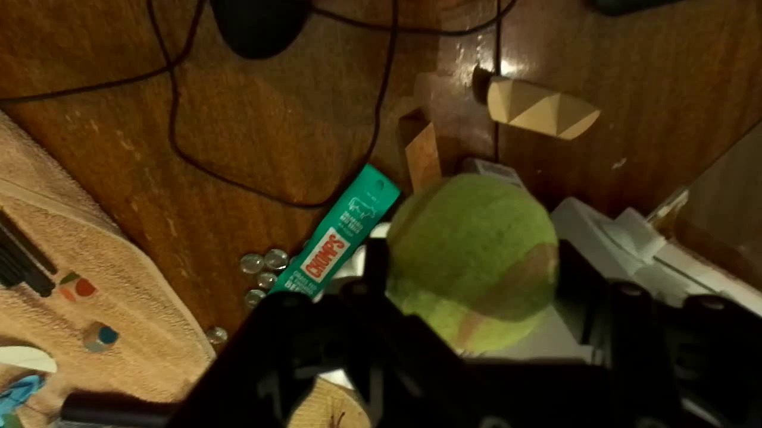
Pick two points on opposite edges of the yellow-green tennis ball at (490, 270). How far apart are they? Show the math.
True size ~ 5.9 cm
Endpoints: (402, 205), (545, 310)
Apparent size = sqrt((545 - 402)**2 + (310 - 205)**2) = 177 px
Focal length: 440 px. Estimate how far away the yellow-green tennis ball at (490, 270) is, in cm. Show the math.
Distance = focal length * true size / apparent size = 440 * 5.9 / 177 = 14.7 cm
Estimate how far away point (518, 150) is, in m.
0.315
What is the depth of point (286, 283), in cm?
35.4
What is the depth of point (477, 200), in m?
0.143
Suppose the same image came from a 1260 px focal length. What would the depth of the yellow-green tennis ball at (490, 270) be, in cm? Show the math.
Distance = focal length * true size / apparent size = 1260 * 5.9 / 177 = 42.0 cm
